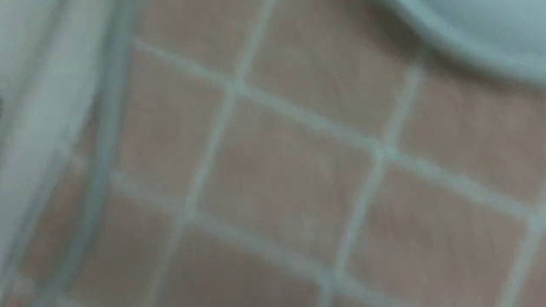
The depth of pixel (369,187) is 22.0 centimeters.
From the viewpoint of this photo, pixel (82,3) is 22.8 centimeters away.
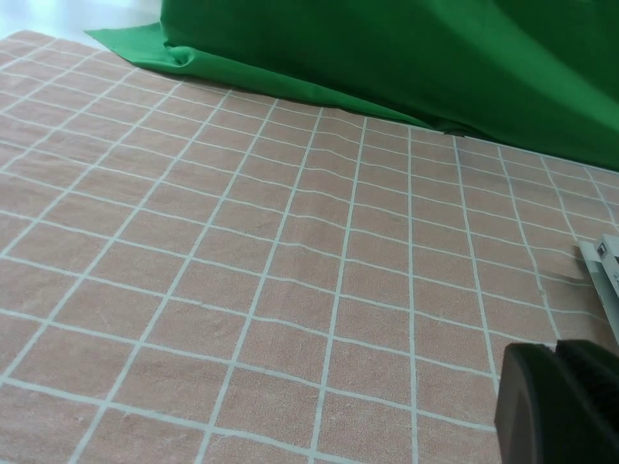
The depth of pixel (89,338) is 31.8 centimeters.
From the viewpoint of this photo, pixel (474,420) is 31.7 centimeters away.
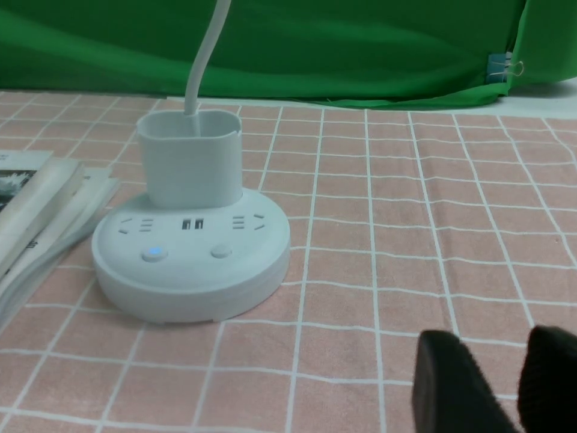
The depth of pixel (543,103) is 63.9 centimeters.
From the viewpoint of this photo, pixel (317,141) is 55.0 centimeters away.
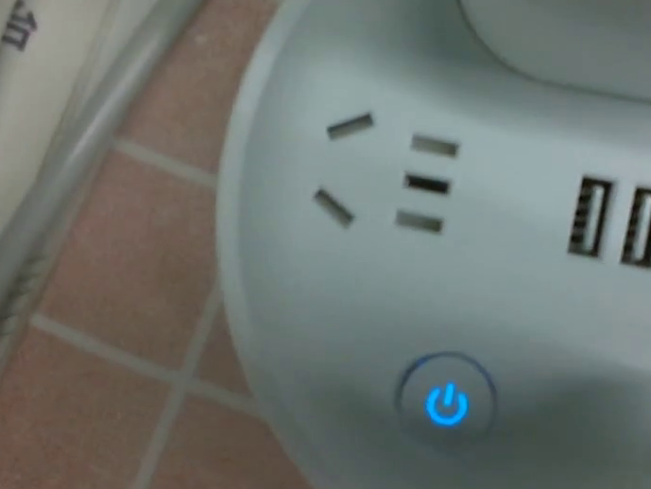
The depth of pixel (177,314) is 17.3 centimeters.
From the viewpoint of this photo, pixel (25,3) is 17.2 centimeters away.
